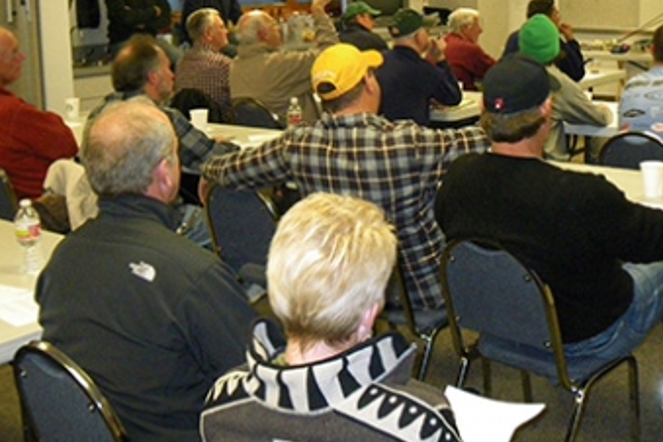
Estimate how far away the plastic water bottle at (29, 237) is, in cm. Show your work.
Edge pixels: (22, 199), (37, 274)
Real size ≈ 20.9 cm
Size in the image = √((37 - 22)² + (274 - 199)²) = 76 px
Focal length ≈ 1030 px
Distance from the camera = focal length × real size / size in the image = 1030 × 20.9 / 76 = 283.2 cm
